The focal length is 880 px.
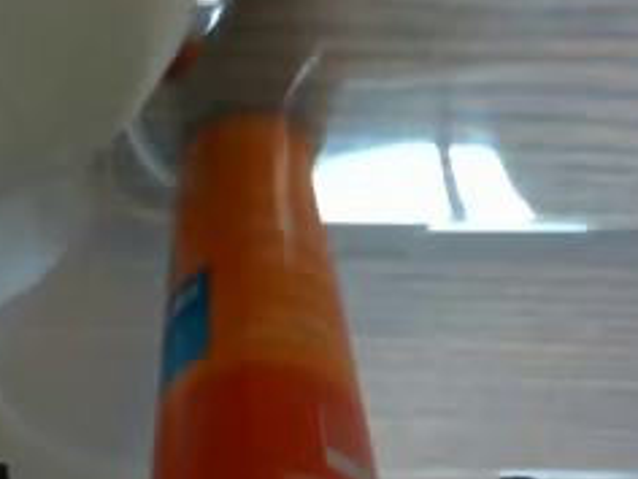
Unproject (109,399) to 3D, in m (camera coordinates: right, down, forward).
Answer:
(-0.050, 0.038, 0.208)

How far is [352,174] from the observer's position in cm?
18.1

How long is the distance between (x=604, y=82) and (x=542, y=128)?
14 mm

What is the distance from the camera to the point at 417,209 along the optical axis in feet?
0.61

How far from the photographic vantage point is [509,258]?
0.19 metres

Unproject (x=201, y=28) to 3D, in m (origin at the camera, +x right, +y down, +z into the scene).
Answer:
(-0.023, -0.040, 0.165)

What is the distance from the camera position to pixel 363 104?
0.17 meters

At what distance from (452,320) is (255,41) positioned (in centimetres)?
7.6

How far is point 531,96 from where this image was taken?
6.83 inches

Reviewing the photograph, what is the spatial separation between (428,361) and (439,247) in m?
0.03

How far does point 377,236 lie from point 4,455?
4.33 inches

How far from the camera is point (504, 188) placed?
183mm

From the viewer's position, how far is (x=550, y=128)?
177 millimetres

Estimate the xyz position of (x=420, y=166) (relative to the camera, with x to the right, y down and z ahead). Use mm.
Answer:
(20, -15, 181)

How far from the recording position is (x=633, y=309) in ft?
0.65

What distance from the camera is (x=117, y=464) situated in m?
0.22
